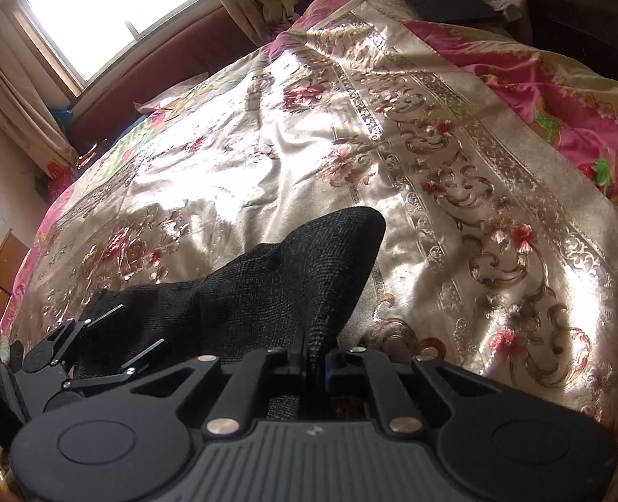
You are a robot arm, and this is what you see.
Q1. I'd like to know the distance between the bedspread @ x=464, y=190 and the spot at x=502, y=443.
A1. 0.266 m

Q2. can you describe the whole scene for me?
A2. a bed is covered with a shiny, pale gold spread that has floral patterns and pink edges, and a dark piece of fabric is bunched up on it. black gripper hardware fills the bottom of the view. a bright window with curtains is in the upper left.

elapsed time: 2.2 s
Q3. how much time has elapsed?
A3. 2.2 seconds have elapsed.

Q4. Tell me the distance from the camera to the bedspread @ x=464, y=190.
A4. 0.266 m

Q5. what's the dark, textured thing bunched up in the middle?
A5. it's a piece of dark cloth, maybe a garment.

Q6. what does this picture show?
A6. a black gripper at a dark cloth lying on a shiny floral bedspread, with a window in the background.

Q7. How much distance separates the camera from the spot at x=464, y=436?
A7. 0.048 m

